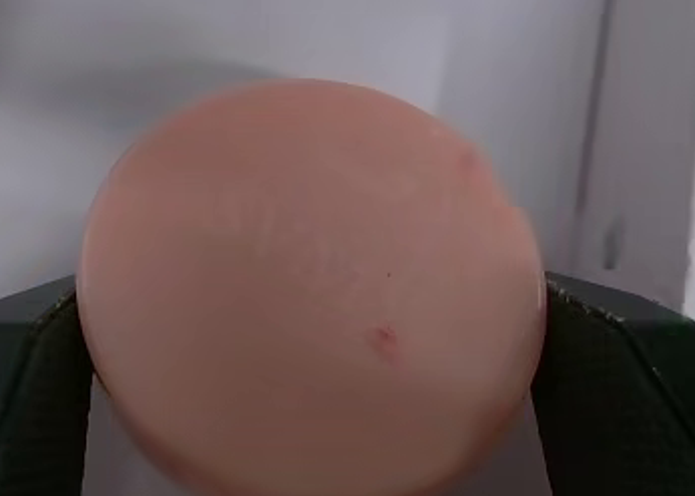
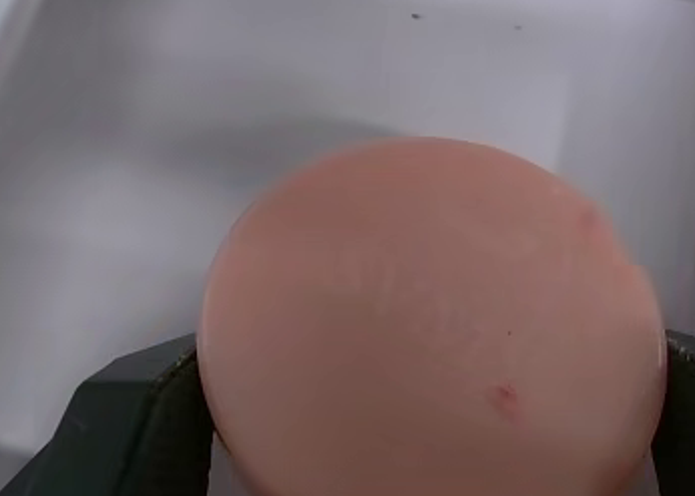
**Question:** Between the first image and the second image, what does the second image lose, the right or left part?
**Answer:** right

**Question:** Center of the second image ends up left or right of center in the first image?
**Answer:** left

